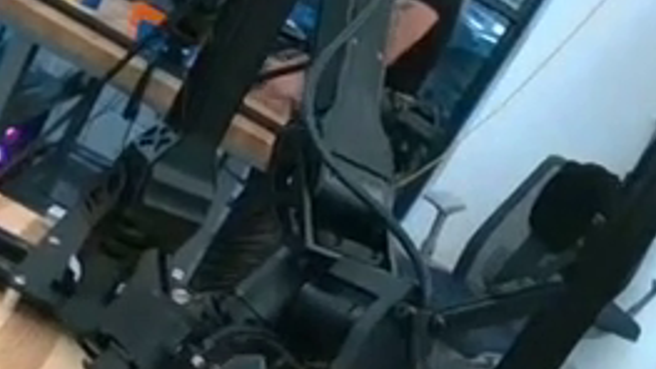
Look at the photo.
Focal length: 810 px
Does pixel [148, 300] or pixel [542, 355] sit farther from the camera? Reply in plain English.

That would be pixel [542, 355].

Need depth of pixel [567, 21] from the camera. Use inches. Reply in plain English.

The depth is 166.3 in.

What depth would a depth sensor at the camera report for pixel [594, 302]? Use inches. Reply in plain English.

It's roughly 26.3 in from the lens.

Give me the range from the camera to pixel [507, 170]. Use inches. Reply in plain English.

171.3 in.

Distance of pixel [26, 173] from the lens? Use inches. Reply in plain English.

Approximately 95.6 in.

Please tell me the depth of pixel [355, 233] as seen from the camera. Use inches. Reply in plain English.

Pixel [355, 233] sits about 18.0 in away.

How far is pixel [542, 355] located from pixel [567, 21]? Use inches. Reply in plain English.

Just about 149.8 in.

